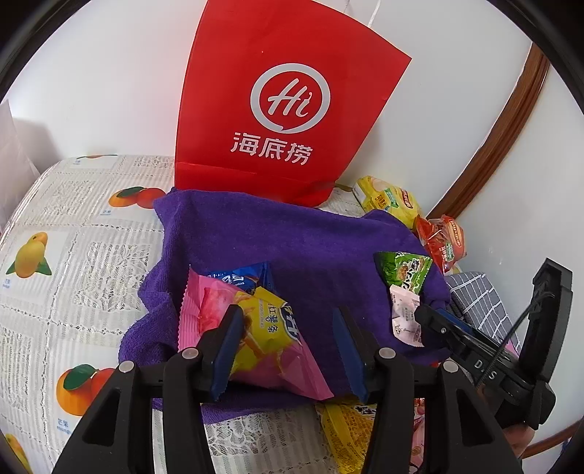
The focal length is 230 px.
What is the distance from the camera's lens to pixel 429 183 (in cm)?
50.5

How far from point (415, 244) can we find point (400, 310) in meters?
0.133

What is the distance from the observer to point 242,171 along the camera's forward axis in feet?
0.854

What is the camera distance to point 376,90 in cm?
19.2

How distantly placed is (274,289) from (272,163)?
15.2 cm

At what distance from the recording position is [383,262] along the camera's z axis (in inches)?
10.44

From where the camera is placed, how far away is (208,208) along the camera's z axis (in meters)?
0.231

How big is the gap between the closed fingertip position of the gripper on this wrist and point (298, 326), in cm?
7.9

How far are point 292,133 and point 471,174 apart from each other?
0.579m

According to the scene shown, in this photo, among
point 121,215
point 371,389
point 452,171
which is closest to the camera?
point 371,389

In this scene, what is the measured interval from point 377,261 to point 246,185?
0.205 meters

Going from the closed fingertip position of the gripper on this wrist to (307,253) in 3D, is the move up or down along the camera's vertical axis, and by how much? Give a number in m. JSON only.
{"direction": "up", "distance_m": 0.035}

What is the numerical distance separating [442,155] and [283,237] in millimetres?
485

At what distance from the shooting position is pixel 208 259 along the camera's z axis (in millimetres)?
211

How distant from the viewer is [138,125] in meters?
0.255

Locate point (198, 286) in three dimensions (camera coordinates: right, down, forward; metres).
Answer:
(-0.069, 0.025, 0.163)

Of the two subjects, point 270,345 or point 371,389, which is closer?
point 371,389

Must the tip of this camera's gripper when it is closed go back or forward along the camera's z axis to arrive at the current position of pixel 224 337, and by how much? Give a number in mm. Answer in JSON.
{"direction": "back", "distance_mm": 48}

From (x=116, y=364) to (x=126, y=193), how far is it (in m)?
0.220

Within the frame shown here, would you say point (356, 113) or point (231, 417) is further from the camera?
point (356, 113)

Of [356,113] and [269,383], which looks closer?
[269,383]

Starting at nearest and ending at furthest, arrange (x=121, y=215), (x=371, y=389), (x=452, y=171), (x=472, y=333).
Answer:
(x=371, y=389), (x=472, y=333), (x=121, y=215), (x=452, y=171)

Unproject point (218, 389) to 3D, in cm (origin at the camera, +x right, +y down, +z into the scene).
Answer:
(-2.4, 4.7, 6.5)

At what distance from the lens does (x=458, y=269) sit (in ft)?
1.401

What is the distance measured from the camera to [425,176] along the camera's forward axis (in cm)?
48.0

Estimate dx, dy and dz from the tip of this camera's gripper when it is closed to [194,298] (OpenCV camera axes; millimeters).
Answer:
(-68, -2, 22)

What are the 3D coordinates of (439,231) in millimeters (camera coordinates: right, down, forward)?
(294, -43, 363)
